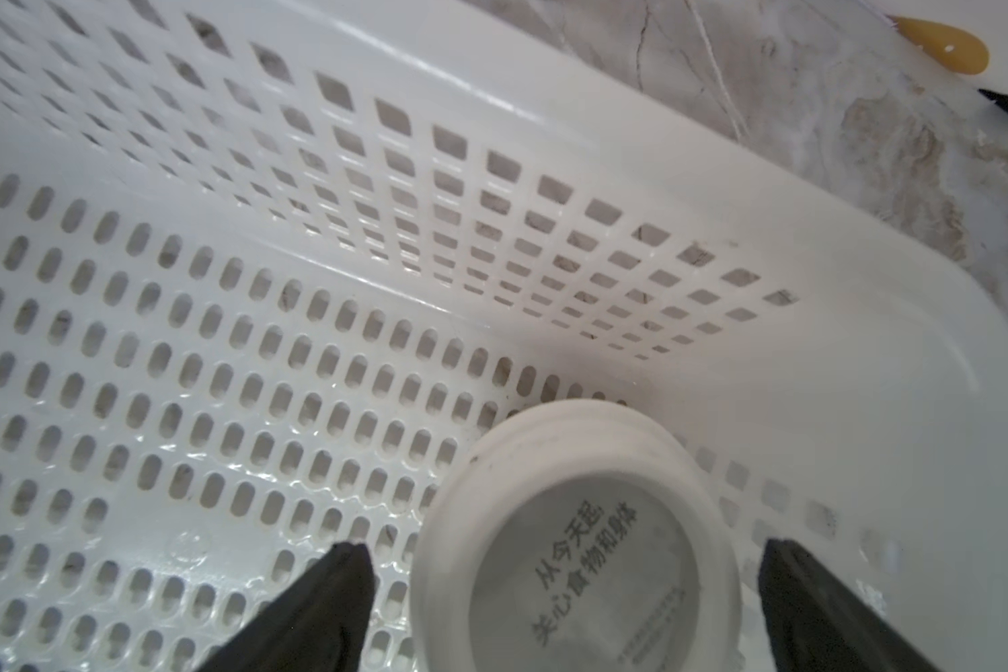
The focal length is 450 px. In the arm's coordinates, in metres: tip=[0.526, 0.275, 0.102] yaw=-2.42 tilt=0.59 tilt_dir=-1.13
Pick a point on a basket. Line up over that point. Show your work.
Basket: at (840, 340)
Where the gripper would land: (566, 555)
Error right in the picture ≈ 0.056 m
Error up in the picture ≈ 0.045 m
Picture right, in the arm's axes = (cos(yaw), sin(yaw)) = (cos(-2.42), sin(-2.42)) = (-0.751, -0.661)
Picture up, in the arm's axes = (-sin(yaw), cos(yaw)) = (0.661, -0.751)
Move = error right × picture right + error up × picture up = 0.056 × (-0.751, -0.661) + 0.045 × (0.661, -0.751) = (-0.012, -0.071) m
New position = tip + move = (0.526, 0.275) + (-0.012, -0.071) = (0.514, 0.204) m
Length of the move = √((-0.012)² + (-0.071)²) = 0.072 m
Lined up before the move (within 0.02 m)? 0.072 ≥ 0.02, so no
